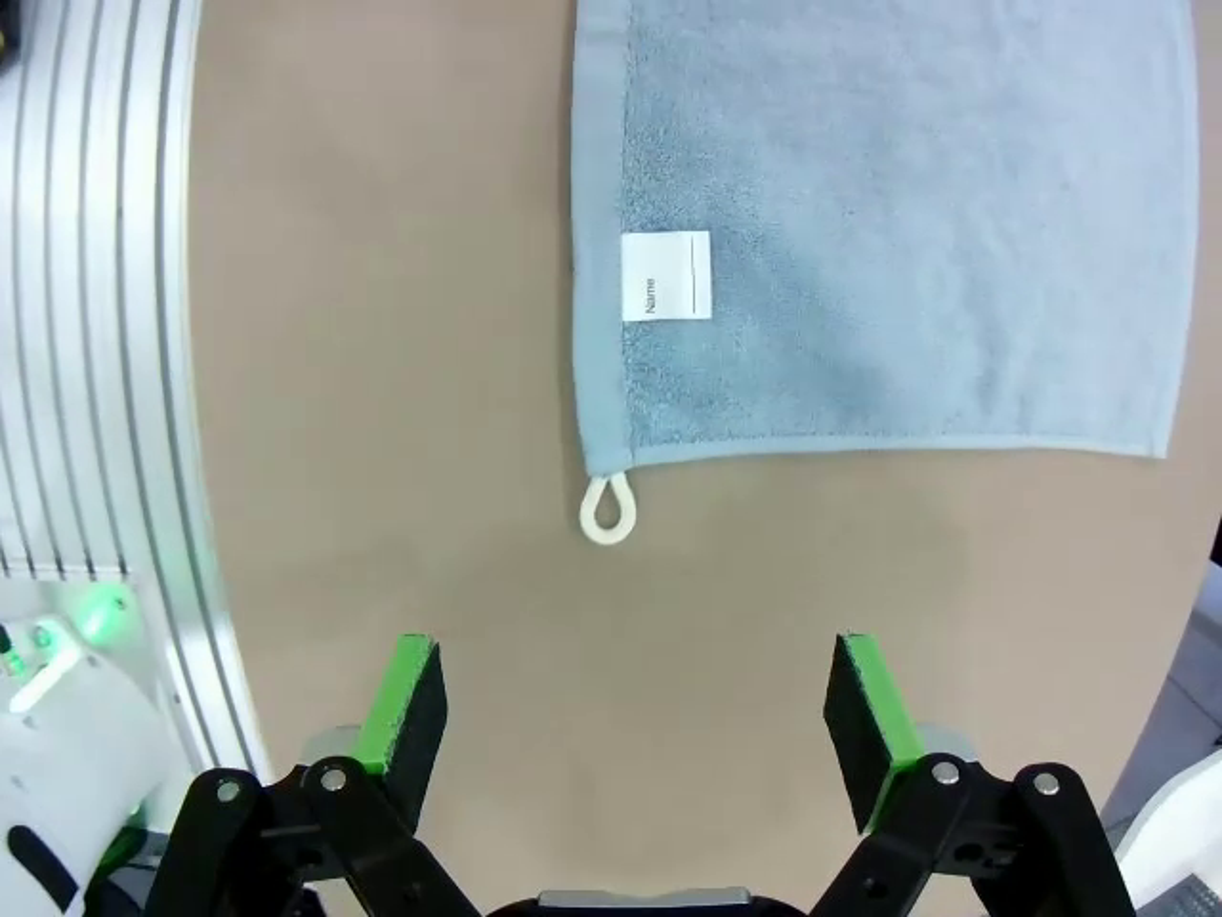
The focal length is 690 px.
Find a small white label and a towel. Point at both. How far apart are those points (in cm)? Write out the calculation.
Small white label: pixel (663, 266), depth ≈ 24.4 cm
Towel: pixel (940, 195), depth ≈ 25.1 cm
Gap in the image plane ≈ 12.5 cm
Depth gap = 25.1 − 24.4 = 0.7 cm
Total distance = √(gap in the image plane² + depth gap²) = √(12.5² + 0.7²) = 12.5 cm
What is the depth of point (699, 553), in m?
0.282
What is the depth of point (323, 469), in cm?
24.7
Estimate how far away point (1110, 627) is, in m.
0.350
